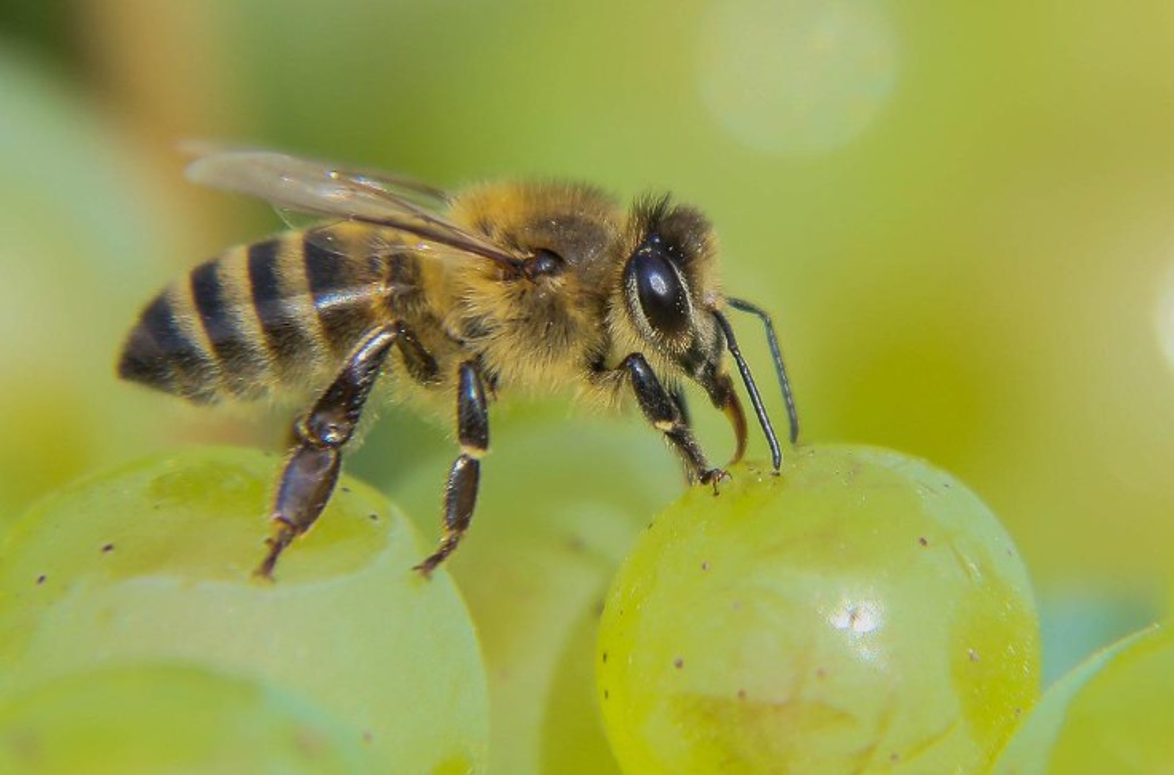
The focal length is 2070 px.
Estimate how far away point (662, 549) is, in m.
0.04
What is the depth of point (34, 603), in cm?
3.3
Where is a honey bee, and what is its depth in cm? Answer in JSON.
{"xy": [449, 318], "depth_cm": 4.5}
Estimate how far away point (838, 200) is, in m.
0.04
